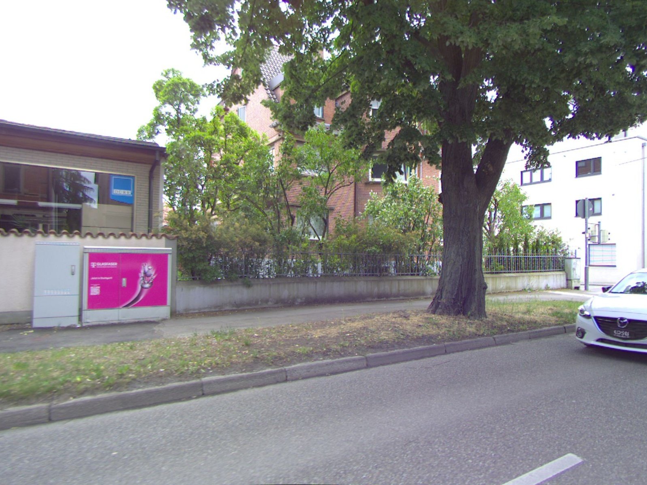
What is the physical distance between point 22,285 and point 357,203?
1476 cm

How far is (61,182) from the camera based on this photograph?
1368 centimetres

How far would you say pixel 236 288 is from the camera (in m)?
10.1

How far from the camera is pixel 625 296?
708cm

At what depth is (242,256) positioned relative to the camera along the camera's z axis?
10.6 metres

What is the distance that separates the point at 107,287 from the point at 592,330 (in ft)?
30.0

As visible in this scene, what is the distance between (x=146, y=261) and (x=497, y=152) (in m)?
7.86

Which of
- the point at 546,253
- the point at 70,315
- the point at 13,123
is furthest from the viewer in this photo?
the point at 546,253

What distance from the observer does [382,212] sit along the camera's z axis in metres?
14.8

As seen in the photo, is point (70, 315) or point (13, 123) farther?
point (13, 123)

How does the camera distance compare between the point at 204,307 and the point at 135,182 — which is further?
the point at 135,182

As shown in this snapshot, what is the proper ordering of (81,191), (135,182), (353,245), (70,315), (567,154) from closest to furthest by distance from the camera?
(70,315) < (135,182) < (353,245) < (81,191) < (567,154)

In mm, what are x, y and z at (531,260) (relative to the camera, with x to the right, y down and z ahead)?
(9328, 764, 18432)

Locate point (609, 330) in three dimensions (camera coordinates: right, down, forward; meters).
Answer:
(4.77, 1.42, 6.95)

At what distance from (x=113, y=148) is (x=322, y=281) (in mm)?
6609

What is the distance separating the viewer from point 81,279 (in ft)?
24.9

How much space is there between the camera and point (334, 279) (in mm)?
11885

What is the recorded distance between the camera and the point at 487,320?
323 inches

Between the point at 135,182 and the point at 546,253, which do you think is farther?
the point at 546,253

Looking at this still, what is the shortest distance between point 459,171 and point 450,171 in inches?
6.9

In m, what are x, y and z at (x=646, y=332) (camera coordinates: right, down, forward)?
(5.02, 1.36, 6.50)

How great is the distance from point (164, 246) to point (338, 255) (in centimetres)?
565

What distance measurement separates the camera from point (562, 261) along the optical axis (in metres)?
19.0
